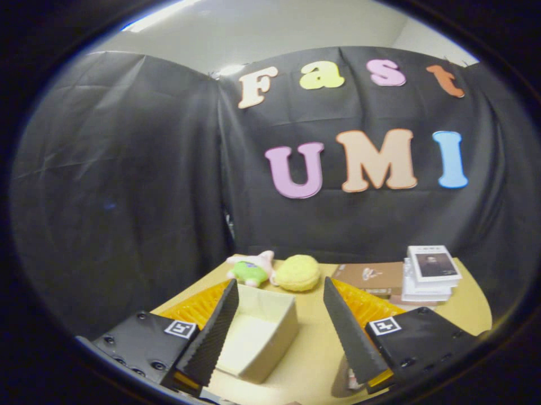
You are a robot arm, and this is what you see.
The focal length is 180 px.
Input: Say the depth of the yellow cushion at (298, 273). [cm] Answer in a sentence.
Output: It's 56.5 cm away.
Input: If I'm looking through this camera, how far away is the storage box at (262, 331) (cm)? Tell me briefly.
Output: Close to 37.4 cm.
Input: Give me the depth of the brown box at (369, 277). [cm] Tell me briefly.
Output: 49.2 cm.
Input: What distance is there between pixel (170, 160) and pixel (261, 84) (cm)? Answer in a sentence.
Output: My estimate is 78.9 cm.
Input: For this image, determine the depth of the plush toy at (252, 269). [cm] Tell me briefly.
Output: 63.0 cm, roughly.
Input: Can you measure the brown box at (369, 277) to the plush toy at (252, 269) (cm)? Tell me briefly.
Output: About 41.4 cm apart.
